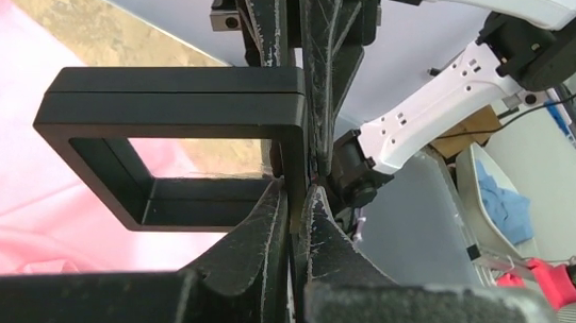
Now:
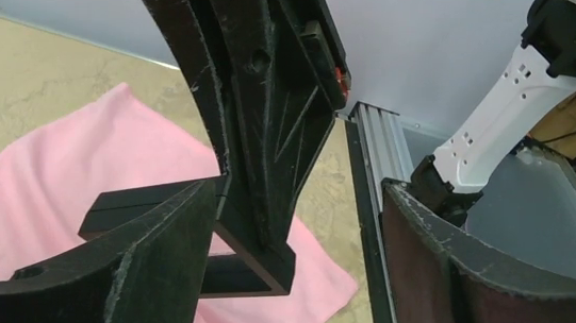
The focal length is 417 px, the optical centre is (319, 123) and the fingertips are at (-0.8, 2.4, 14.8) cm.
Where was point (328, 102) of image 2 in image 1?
[362, 30]
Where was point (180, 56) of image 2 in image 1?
out of view
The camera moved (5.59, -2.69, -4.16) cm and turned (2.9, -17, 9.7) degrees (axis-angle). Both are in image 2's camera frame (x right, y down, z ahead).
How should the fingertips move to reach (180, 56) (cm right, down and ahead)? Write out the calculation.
Match in image 1: out of view, so can't triangulate
Depth ~ 17.5 cm
Right of the camera = (x - centre x) * depth / focal length = (180 - 319) * 17.5 / 417 = -5.8 cm
Down from the camera = (y - centre y) * depth / focal length = (56 - 123) * 17.5 / 417 = -2.8 cm
From the fingertips = (right, down, depth) - fingertips = (-5.8, -2.8, 17.5) - (-0.8, 2.4, 14.8) = (-5.0, -5.2, 2.7) cm
Between the fingers? no
